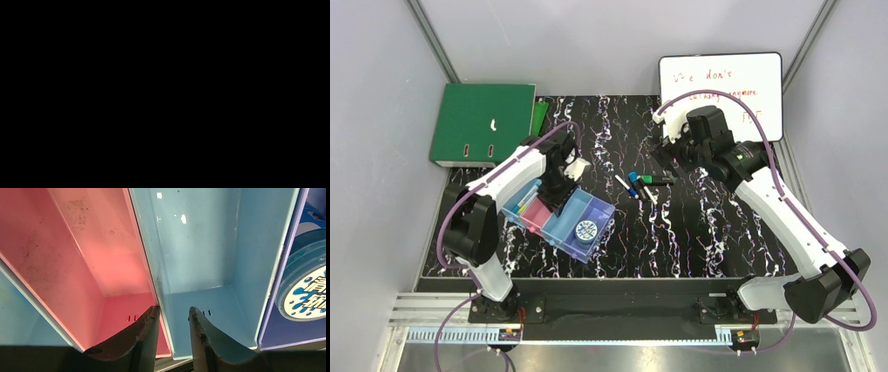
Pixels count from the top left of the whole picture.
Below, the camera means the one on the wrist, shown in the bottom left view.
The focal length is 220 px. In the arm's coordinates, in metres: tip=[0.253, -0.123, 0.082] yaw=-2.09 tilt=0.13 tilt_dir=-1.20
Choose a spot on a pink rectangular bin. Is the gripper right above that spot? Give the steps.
Pink rectangular bin: at (79, 244)
Where the gripper would land: (167, 245)
Gap right in the picture ≈ -0.076 m
Gap up in the picture ≈ 0.007 m
Picture right, in the arm's axes = (cos(yaw), sin(yaw)) = (cos(-2.09), sin(-2.09)) = (-0.496, -0.868)
Picture up, in the arm's axes = (-sin(yaw), cos(yaw)) = (0.868, -0.496)
Move = gap right × picture right + gap up × picture up = -0.076 × (-0.496, -0.868) + 0.007 × (0.868, -0.496) = (0.044, 0.062) m
New position = tip + move = (0.253, -0.123) + (0.044, 0.062) = (0.297, -0.061) m
Distance to move = √(0.044² + 0.062²) = 0.076 m
Lined up (within 0.02 m)? 0.076 ≥ 0.02, so no
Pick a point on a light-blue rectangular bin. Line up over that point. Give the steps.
Light-blue rectangular bin: at (214, 227)
Where the gripper would land: (167, 245)
Gap right in the picture ≈ 0.042 m
Gap up in the picture ≈ 0.019 m
Picture right, in the arm's axes = (cos(yaw), sin(yaw)) = (cos(-2.09), sin(-2.09)) = (-0.496, -0.868)
Picture up, in the arm's axes = (-sin(yaw), cos(yaw)) = (0.868, -0.496)
Move = gap right × picture right + gap up × picture up = 0.042 × (-0.496, -0.868) + 0.019 × (0.868, -0.496) = (-0.004, -0.046) m
New position = tip + move = (0.253, -0.123) + (-0.004, -0.046) = (0.249, -0.169) m
Distance to move = √((-0.004)² + (-0.046)²) = 0.046 m
Lined up before moving (within 0.02 m)? 0.046 ≥ 0.02, so no
